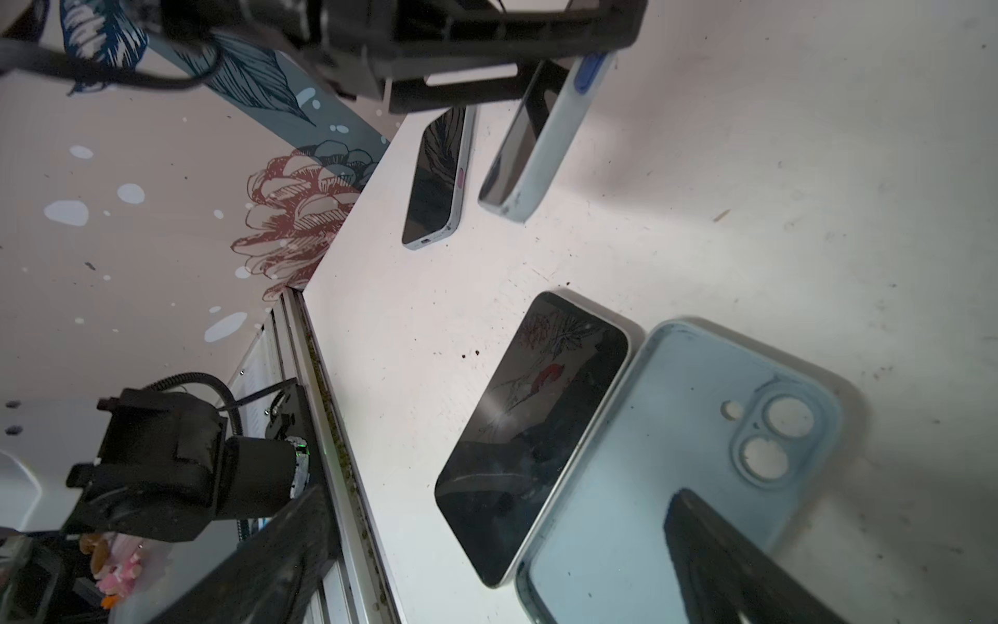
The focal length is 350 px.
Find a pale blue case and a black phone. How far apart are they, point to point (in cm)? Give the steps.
Pale blue case: pixel (594, 573), depth ≈ 16.0 cm
Black phone: pixel (563, 360), depth ≈ 20.0 cm
Difference in the image plane ≈ 8.5 cm
Depth difference = 20.0 − 16.0 = 4.0 cm
Straight-line distance = √(difference in the image plane² + depth difference²) = √(8.5² + 4.0²) = 9.4 cm
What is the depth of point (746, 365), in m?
0.15
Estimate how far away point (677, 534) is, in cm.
9.0
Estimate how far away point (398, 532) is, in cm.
24.6
